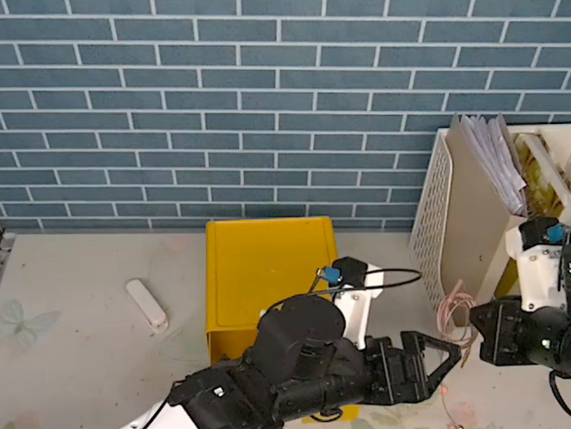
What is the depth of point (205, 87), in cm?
103.4
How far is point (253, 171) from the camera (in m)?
1.156
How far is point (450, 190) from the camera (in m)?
0.976
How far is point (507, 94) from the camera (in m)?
1.046
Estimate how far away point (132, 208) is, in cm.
123.3
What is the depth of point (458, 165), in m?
0.964
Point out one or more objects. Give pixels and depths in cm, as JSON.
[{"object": "small white rectangular device", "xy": [151, 308], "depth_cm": 108.3}]
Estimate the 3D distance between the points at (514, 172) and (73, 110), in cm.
70.7
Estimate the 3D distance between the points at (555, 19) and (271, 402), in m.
0.768
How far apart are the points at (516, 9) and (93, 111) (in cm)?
68.1
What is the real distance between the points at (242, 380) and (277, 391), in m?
0.050
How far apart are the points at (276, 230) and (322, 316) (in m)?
0.401
